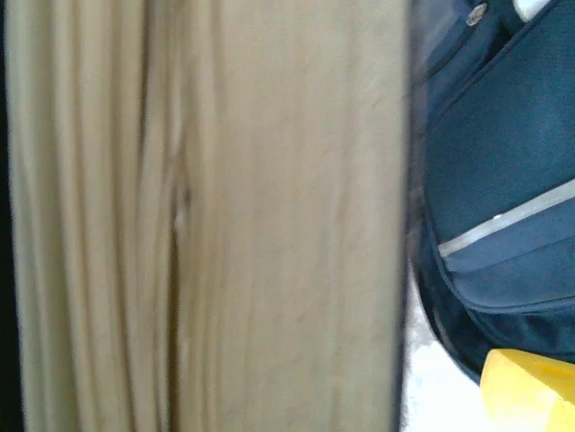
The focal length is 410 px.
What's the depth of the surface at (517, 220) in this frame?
Close to 25.4 centimeters.
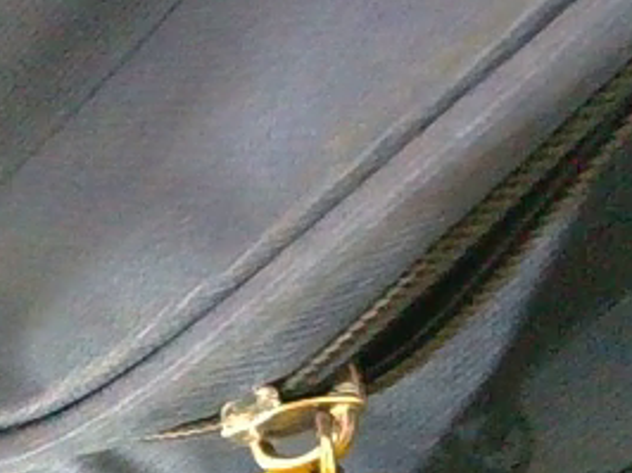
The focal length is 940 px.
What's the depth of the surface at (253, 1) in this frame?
Close to 8.3 centimeters.
